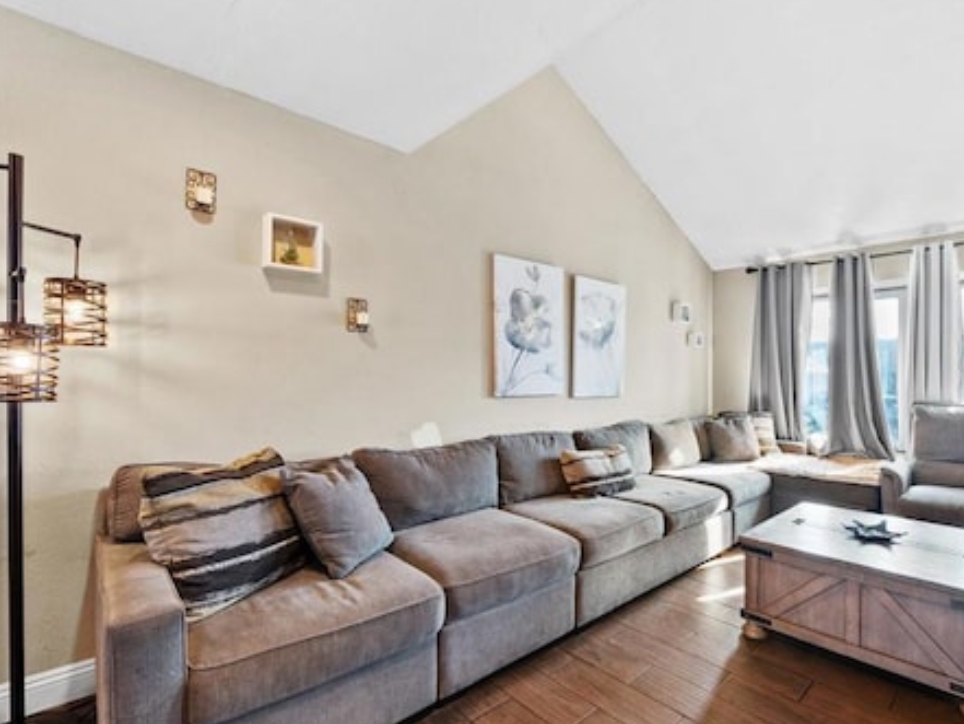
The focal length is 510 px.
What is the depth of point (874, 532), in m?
2.332
